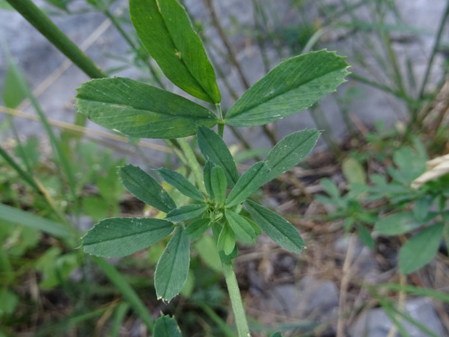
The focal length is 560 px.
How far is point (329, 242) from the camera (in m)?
0.196
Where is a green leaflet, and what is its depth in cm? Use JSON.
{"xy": [141, 109], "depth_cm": 8.7}
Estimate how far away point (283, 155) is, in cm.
8.5
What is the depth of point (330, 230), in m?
0.195
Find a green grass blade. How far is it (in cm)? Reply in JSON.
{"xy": [46, 126], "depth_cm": 15.8}
